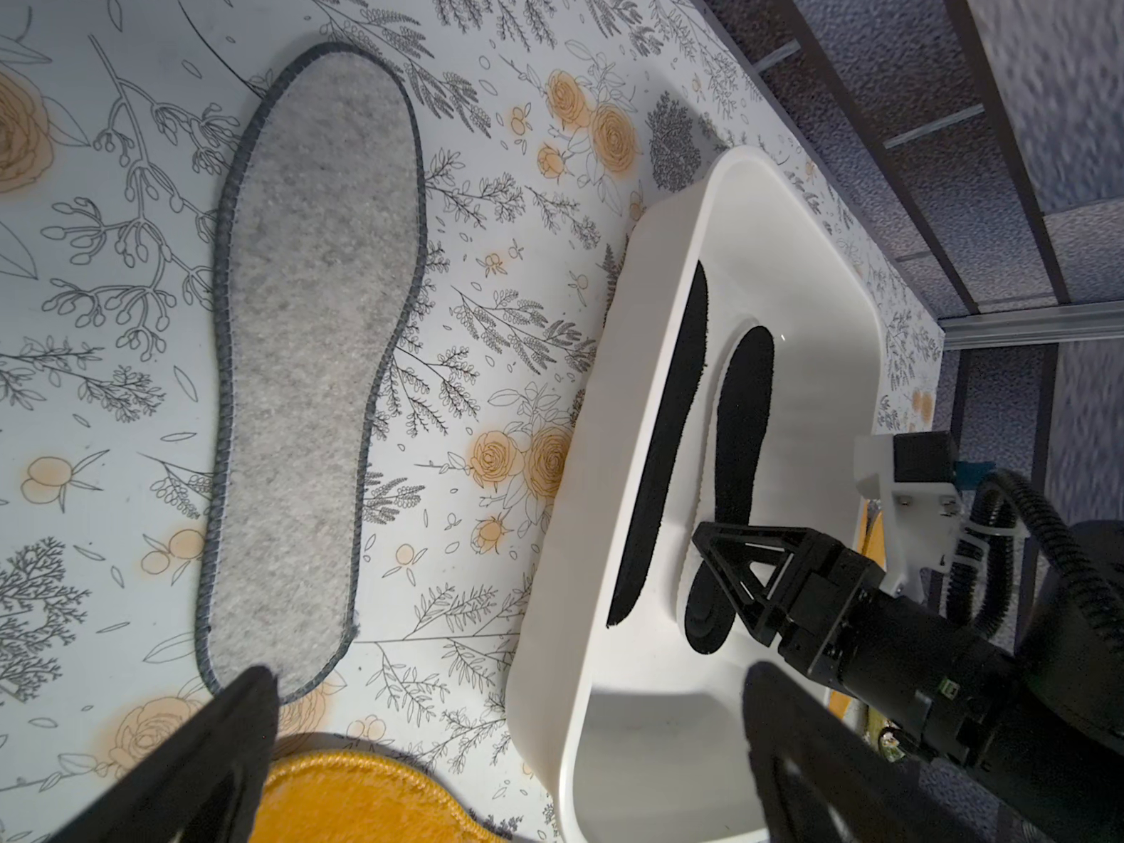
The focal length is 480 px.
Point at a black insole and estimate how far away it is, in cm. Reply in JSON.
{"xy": [689, 352], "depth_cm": 32.2}
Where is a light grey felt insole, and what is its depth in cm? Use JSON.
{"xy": [323, 265], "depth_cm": 20.8}
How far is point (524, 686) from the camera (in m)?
0.242
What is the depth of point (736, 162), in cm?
25.1
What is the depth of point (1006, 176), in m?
0.466
